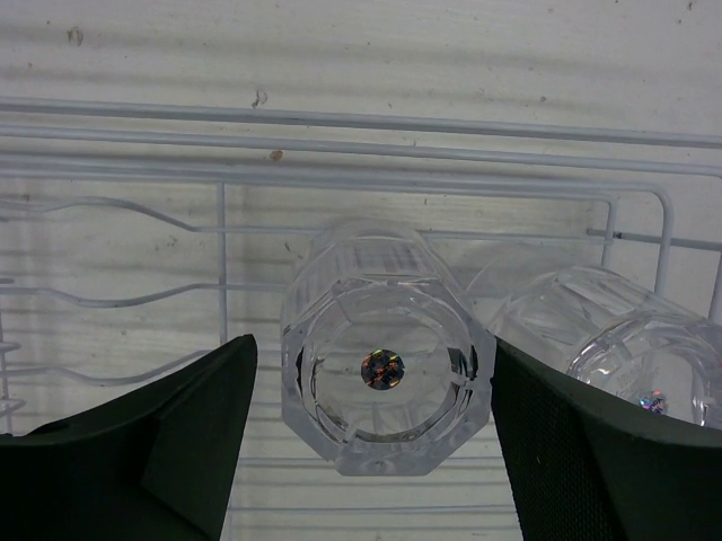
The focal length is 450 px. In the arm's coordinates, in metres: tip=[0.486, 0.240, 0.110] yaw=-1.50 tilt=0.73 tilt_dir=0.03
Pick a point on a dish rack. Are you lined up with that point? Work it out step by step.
Dish rack: at (172, 216)
Spot straight below the gripper: (365, 330)
Offset right in the image ≈ -0.096 m
Offset up in the image ≈ 0.036 m
Image right, in the arm's axes = (cos(yaw), sin(yaw)) = (cos(-1.50), sin(-1.50)) = (0.071, -0.997)
Image up, in the arm's axes = (-sin(yaw), cos(yaw)) = (0.997, 0.071)
Move = offset right * image right + offset up * image up = -0.096 * (0.071, -0.997) + 0.036 * (0.997, 0.071) = (0.029, 0.098) m
Target = tip + move = (0.486, 0.240) + (0.029, 0.098) = (0.515, 0.338) m
Length of the move = sqrt(0.029^2 + 0.098^2) = 0.102 m
Lined up (within 0.02 m)? 0.102 >= 0.02, so no
